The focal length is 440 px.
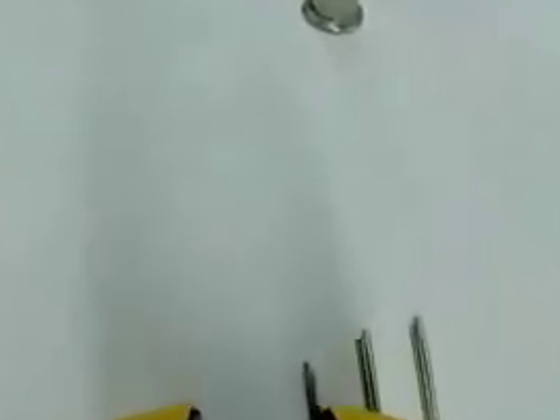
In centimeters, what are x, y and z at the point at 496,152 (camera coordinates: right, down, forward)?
(8.8, -2.3, 16.0)

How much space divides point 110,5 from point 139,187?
0.098m

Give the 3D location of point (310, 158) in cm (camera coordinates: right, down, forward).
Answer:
(1.1, -1.8, 15.3)

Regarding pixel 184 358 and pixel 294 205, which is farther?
pixel 294 205

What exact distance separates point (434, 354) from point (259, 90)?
0.114 m

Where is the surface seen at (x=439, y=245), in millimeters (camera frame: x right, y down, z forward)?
(55, 12, 144)

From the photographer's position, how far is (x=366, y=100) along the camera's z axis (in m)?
0.163

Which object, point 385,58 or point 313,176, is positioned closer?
point 313,176

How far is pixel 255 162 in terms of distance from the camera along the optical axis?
0.494 feet

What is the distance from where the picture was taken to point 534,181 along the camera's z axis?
157 mm

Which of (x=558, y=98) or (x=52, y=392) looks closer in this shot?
(x=52, y=392)

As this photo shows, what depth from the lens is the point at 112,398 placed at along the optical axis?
11.9cm

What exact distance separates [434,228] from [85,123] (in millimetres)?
134

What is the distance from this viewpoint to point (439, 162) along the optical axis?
0.511ft

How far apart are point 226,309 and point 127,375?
0.038 metres

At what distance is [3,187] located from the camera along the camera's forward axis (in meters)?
0.141

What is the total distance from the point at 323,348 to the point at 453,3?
0.175 metres

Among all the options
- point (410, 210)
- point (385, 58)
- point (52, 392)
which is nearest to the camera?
point (52, 392)

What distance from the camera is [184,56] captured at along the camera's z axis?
166 millimetres

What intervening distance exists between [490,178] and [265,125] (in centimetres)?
8.9

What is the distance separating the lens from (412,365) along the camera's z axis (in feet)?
0.424

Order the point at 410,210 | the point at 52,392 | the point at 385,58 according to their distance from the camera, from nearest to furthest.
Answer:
the point at 52,392 → the point at 410,210 → the point at 385,58

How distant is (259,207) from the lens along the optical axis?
5.70 inches
